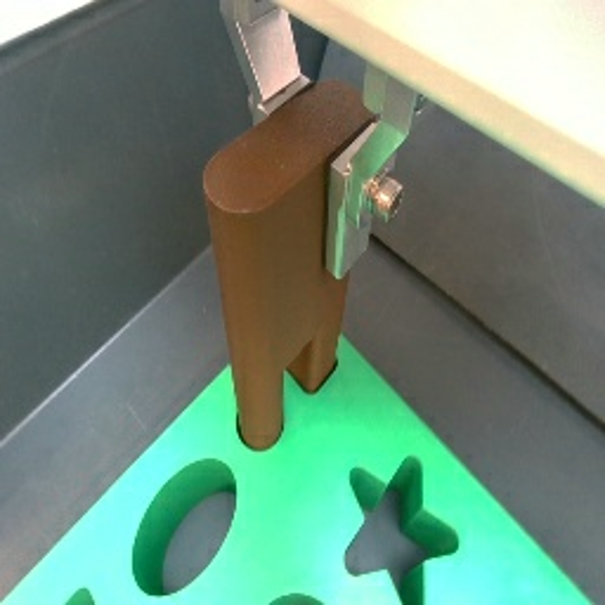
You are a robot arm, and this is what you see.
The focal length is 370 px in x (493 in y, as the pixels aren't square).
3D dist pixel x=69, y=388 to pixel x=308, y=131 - 9 in
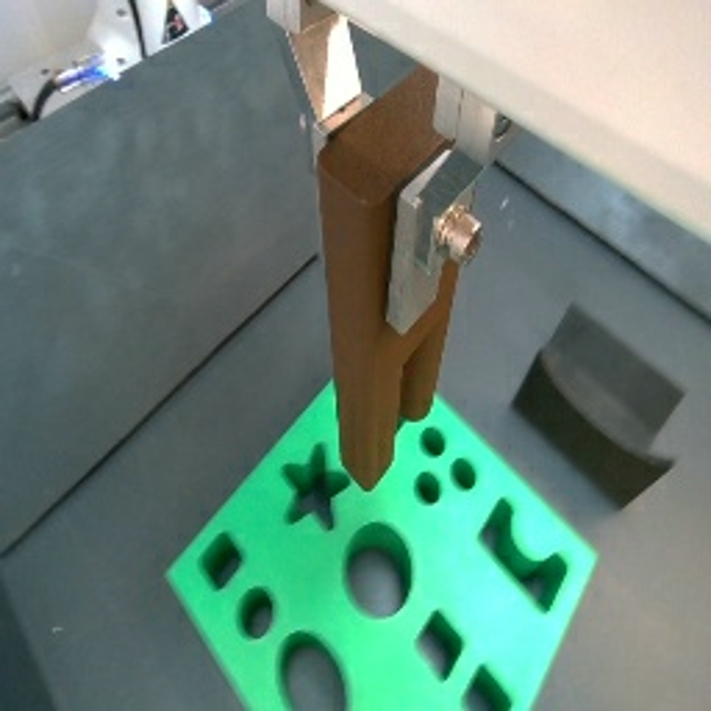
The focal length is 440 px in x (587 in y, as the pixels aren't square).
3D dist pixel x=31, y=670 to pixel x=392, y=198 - 15 in
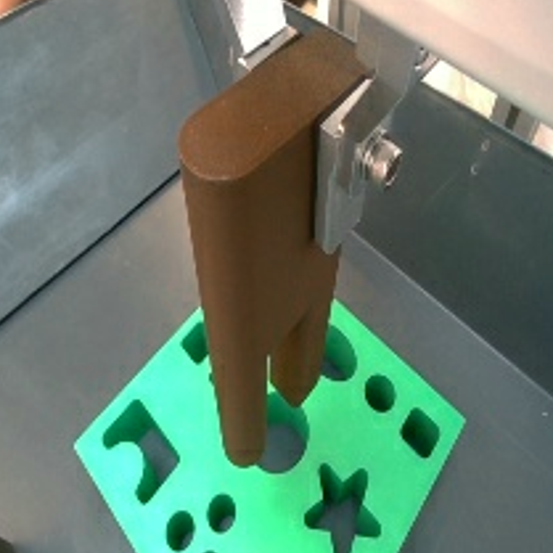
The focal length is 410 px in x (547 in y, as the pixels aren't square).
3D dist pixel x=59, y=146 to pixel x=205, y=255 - 17 in
